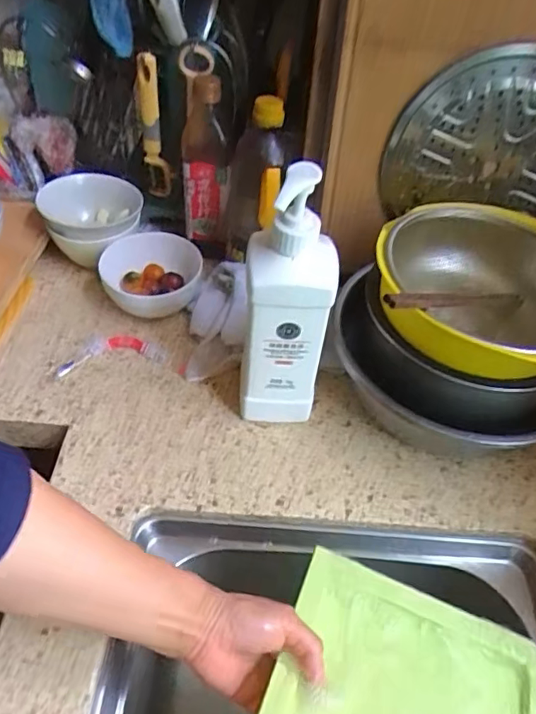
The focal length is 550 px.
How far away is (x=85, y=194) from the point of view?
0.77 m

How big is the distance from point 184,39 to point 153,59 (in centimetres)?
4.3

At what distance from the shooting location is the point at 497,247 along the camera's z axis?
24.29 inches

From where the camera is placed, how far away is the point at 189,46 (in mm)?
632

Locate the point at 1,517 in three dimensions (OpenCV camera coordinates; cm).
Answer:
(-15.4, 9.3, 32.1)

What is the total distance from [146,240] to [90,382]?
8.08 inches

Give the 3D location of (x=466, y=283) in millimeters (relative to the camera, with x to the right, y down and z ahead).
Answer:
(232, -87, 650)

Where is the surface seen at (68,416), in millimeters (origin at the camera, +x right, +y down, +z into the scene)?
(-219, 66, 610)

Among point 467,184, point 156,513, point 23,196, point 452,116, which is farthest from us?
point 23,196

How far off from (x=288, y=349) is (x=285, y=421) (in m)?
0.12

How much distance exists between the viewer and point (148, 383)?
65.0 cm

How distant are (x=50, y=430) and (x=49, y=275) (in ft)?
0.83

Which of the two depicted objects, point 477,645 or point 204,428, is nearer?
point 477,645

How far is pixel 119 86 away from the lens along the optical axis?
66.4 cm

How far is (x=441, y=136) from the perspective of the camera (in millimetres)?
623

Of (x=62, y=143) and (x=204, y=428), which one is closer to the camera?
(x=204, y=428)

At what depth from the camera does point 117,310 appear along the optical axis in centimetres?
72.2

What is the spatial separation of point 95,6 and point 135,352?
38.4 centimetres

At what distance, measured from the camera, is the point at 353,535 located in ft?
1.85

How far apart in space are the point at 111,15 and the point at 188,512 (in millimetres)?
538

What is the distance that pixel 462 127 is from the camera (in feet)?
2.04

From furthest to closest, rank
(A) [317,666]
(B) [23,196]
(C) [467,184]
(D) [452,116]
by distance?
(B) [23,196] > (C) [467,184] > (D) [452,116] > (A) [317,666]

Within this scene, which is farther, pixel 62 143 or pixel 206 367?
pixel 62 143
